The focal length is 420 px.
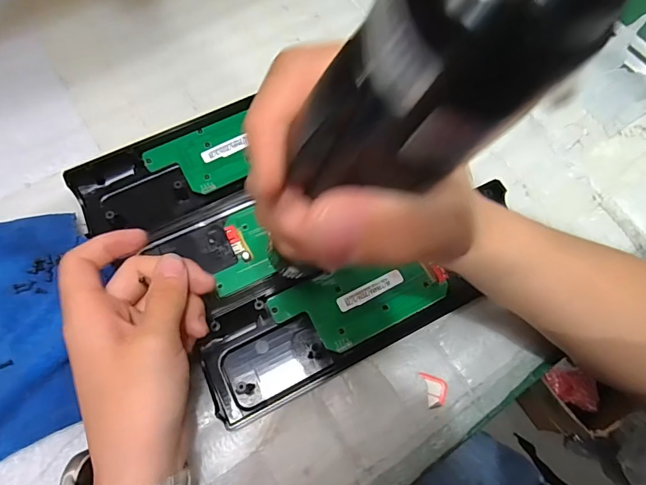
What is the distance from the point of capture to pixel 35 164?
1.081 ft

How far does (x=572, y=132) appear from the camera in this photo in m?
0.35

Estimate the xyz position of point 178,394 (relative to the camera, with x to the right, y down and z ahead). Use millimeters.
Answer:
(-69, 73, 202)

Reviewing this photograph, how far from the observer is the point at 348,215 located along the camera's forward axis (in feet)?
0.35

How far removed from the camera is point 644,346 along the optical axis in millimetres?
229

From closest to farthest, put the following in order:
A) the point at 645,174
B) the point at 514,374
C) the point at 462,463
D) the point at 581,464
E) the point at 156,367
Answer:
the point at 156,367 < the point at 514,374 < the point at 645,174 < the point at 462,463 < the point at 581,464

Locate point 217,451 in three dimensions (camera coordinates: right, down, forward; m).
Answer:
(-0.064, 0.127, 0.257)

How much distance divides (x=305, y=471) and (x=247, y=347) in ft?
0.27

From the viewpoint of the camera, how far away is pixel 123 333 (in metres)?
0.21

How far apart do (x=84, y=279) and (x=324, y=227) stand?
170 mm

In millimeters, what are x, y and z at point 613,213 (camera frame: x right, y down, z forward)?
(230, -23, 333)

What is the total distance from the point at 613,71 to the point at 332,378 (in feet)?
1.23

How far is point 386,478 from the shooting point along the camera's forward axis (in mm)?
261

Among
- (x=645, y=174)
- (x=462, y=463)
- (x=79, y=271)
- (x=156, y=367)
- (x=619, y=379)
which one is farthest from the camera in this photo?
(x=462, y=463)

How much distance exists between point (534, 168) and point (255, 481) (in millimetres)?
306

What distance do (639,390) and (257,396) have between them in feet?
0.77

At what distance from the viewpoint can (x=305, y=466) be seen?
0.26 meters

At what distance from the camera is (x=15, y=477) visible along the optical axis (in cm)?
24.9

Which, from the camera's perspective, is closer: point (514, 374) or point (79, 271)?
point (79, 271)

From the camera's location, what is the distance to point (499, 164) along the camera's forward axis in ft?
1.11

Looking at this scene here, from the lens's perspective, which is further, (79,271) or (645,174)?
(645,174)

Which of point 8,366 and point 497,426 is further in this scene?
point 497,426

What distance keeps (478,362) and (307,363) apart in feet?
0.38
